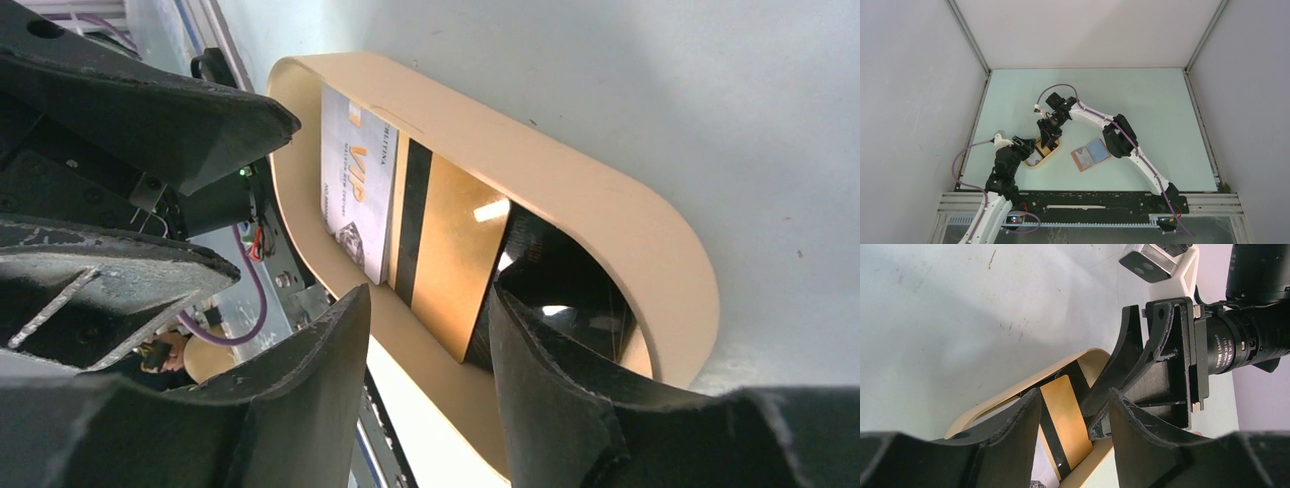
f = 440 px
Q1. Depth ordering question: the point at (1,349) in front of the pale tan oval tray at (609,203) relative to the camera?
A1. no

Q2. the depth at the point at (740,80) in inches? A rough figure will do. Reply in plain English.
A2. The point at (740,80) appears at a camera distance of 4 in.

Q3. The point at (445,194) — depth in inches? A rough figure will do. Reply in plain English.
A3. The camera sees the point at (445,194) at a depth of 6 in.

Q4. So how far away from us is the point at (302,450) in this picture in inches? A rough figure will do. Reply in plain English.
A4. From the look of it, the point at (302,450) is 3 in from the camera.

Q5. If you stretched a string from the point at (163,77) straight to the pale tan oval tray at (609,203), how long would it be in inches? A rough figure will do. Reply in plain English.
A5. The point at (163,77) and the pale tan oval tray at (609,203) are 5 in apart.

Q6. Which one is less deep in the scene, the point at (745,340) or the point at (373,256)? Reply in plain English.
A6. Between the point at (745,340) and the point at (373,256), the one more in the foreground is the point at (745,340).

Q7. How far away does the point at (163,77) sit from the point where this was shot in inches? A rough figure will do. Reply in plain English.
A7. The z-distance from the camera to the point at (163,77) is 5 in.

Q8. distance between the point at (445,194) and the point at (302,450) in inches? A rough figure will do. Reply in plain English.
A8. Taking depth into account, the point at (445,194) and the point at (302,450) are 4 in apart.

